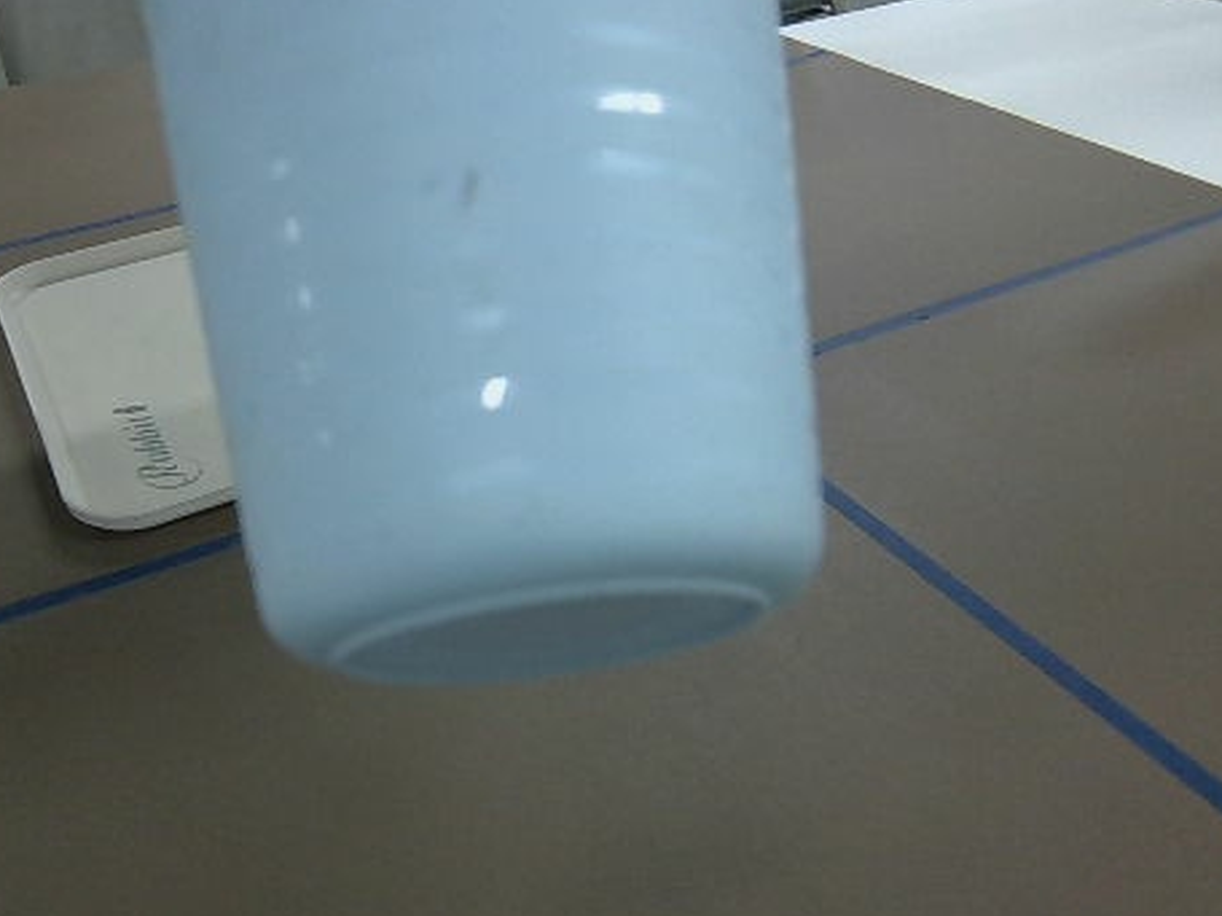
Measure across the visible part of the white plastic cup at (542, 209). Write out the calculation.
Real size: about 7.0 cm
Edge pixels: (195, 246), (791, 183)
Size in pixels = sqrt((791 - 195)^2 + (246 - 183)^2) = 599 px
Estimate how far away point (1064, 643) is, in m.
0.44
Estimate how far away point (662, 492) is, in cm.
12.6
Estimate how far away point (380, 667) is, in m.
0.14
